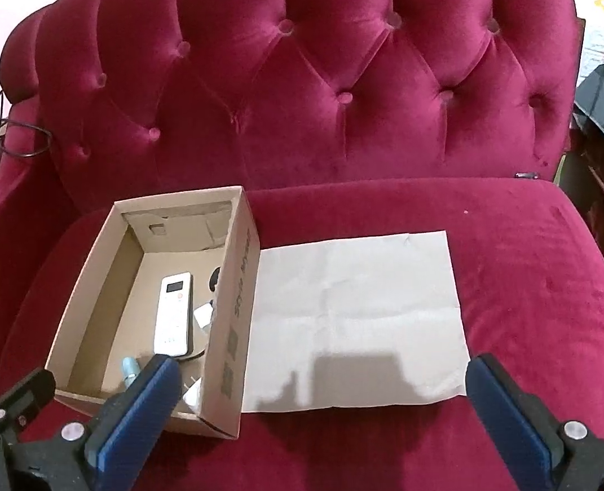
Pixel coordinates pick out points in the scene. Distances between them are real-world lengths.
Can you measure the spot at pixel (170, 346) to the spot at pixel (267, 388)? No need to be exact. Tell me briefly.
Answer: Roughly 13 centimeters in a straight line.
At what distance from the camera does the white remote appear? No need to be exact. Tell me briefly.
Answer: Looks like 44 centimeters.
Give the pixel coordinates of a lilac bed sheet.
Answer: There isn't a lilac bed sheet in this view.
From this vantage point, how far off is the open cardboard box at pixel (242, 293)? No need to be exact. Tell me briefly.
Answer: Looks like 41 centimeters.
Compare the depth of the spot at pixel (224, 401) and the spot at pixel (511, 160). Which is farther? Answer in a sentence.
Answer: The spot at pixel (511, 160) is the more distant one.
